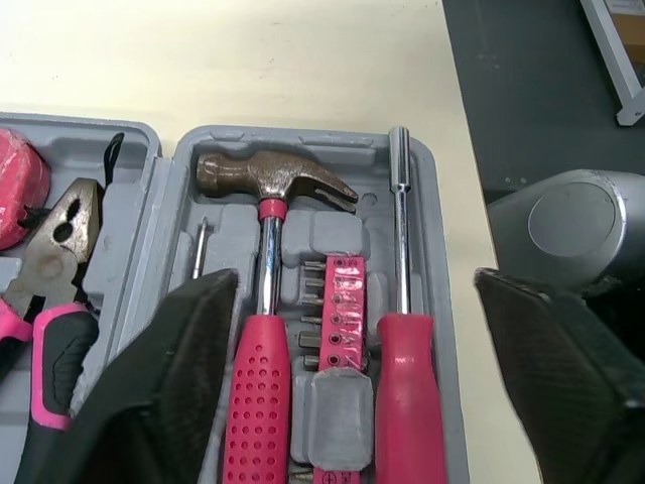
Estimate depth: the open grey plastic tool case located at 234,243. No need to be exact. -> 0.17 meters.
From the open grey plastic tool case located at 234,243, how far is pixel 559,202? No need to be exact. -> 0.24 meters.
Please give distance of pixel 279,100 from pixel 397,215. No need to be exact. -> 0.10 meters.
Compute the depth of pixel 12,118 in camera coordinates. No need to be exact. -> 0.18 meters.
